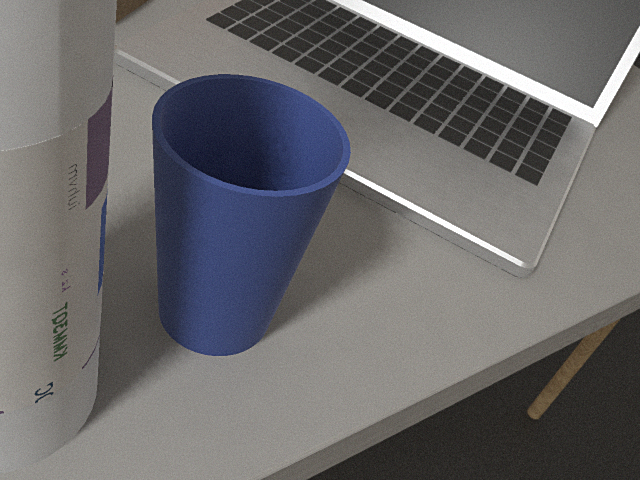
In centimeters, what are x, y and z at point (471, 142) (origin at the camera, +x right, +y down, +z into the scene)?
(10.3, -6.6, 48.4)

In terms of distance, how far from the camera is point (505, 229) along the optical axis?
16.72 inches

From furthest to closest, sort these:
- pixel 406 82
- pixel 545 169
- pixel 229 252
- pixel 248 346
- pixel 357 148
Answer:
pixel 406 82 > pixel 545 169 > pixel 357 148 > pixel 248 346 > pixel 229 252

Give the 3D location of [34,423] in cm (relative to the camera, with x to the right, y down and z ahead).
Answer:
(-10.1, 6.5, 25.1)

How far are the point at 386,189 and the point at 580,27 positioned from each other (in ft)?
0.794

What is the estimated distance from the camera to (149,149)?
0.417 meters

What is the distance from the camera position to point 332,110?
47.3 cm

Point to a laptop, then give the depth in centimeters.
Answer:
(428, 97), 51.4 centimeters

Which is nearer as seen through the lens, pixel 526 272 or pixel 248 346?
pixel 248 346

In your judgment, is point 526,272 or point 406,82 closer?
point 526,272

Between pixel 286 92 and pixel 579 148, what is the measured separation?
0.298 m

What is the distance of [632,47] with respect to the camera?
0.539 m

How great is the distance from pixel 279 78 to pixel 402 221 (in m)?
0.139

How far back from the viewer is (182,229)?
0.877 feet

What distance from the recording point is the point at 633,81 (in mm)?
653

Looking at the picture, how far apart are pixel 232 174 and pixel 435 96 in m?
0.244

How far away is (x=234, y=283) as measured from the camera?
0.282 m

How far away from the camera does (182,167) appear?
24.5 centimetres
